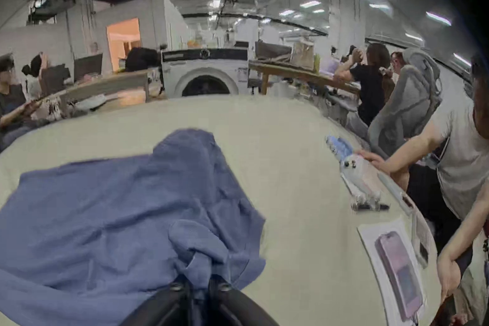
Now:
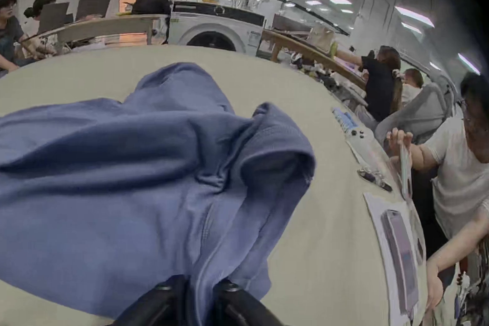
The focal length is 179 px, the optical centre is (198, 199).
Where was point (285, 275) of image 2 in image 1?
[287, 312]
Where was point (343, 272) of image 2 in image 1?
[336, 301]
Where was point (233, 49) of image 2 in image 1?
[226, 89]
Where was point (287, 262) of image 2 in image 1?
[287, 303]
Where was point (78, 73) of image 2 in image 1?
[94, 148]
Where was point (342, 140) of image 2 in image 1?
[337, 173]
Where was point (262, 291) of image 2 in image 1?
hidden
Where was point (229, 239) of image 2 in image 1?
hidden
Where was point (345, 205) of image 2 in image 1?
[337, 244]
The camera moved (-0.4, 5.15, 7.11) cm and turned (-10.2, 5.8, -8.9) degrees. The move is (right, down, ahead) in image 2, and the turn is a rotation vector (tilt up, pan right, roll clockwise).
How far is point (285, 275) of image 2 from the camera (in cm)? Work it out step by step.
Match in image 1: (287, 312)
Lens distortion: too large to triangulate
Depth ≈ 12.6 cm
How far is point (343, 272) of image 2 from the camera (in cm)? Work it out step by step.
Match in image 1: (336, 301)
Lens distortion: too large to triangulate
Depth ≈ 13.0 cm
